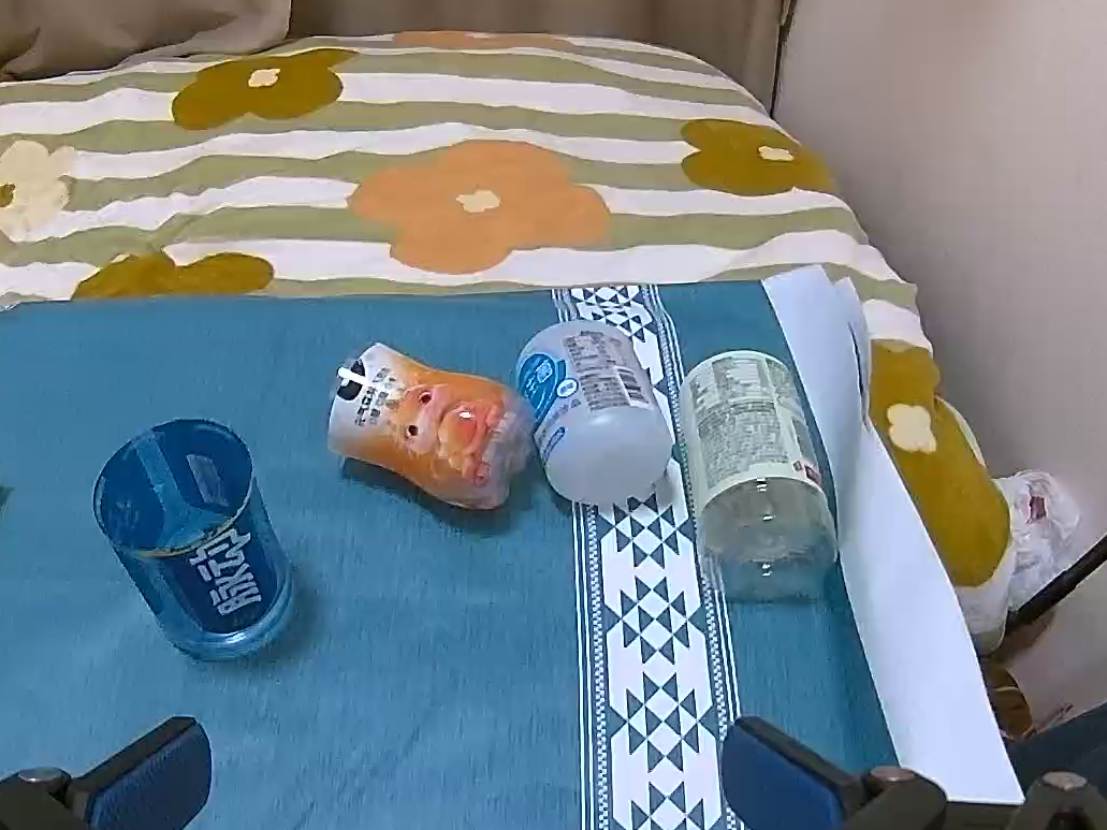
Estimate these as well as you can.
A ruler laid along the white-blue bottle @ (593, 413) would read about 3.7 in.
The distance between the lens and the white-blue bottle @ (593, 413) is 13.8 in.
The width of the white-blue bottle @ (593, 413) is 2.4 in.
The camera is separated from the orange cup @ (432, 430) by 13.8 in.
